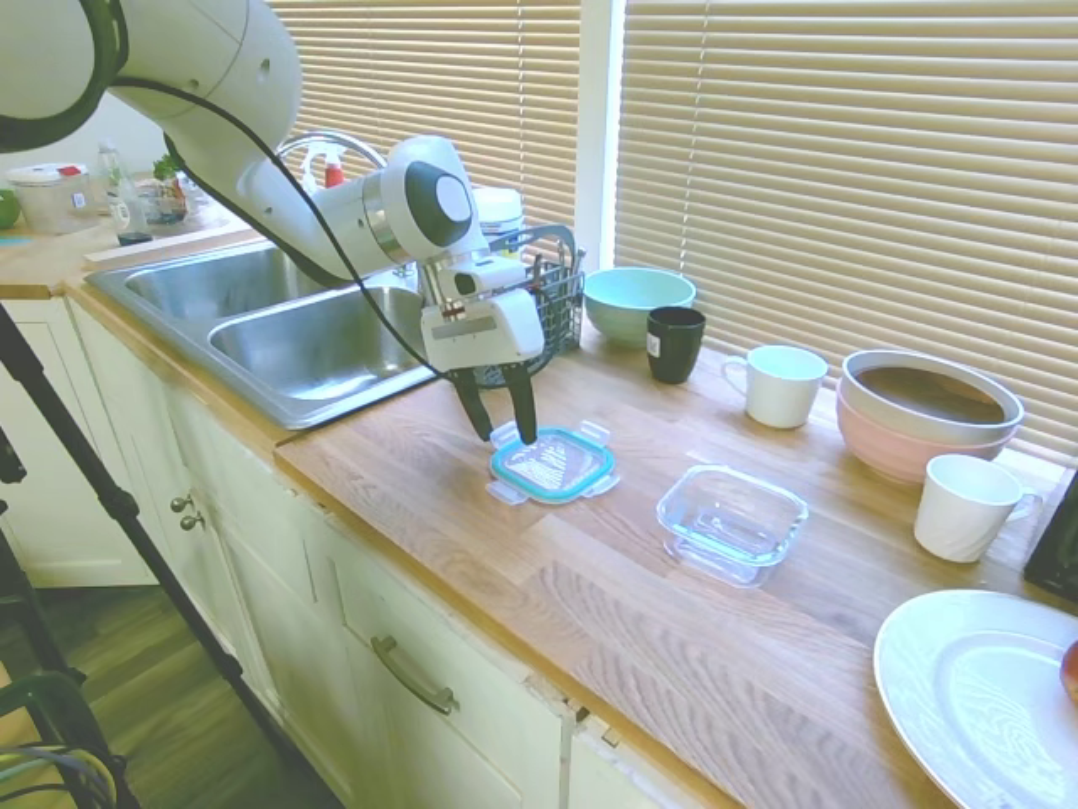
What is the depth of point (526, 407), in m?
0.748
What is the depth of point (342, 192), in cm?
63.3
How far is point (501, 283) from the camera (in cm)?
68.7
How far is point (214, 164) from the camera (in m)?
0.484
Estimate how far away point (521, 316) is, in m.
0.689
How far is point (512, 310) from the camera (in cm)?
68.4
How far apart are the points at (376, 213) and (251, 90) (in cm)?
20.1
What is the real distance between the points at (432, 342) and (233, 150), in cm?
38.4
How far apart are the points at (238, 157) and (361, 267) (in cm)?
19.4
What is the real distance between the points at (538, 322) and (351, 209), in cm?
21.7
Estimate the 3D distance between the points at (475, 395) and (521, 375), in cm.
10.2
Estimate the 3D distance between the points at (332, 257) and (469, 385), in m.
0.234
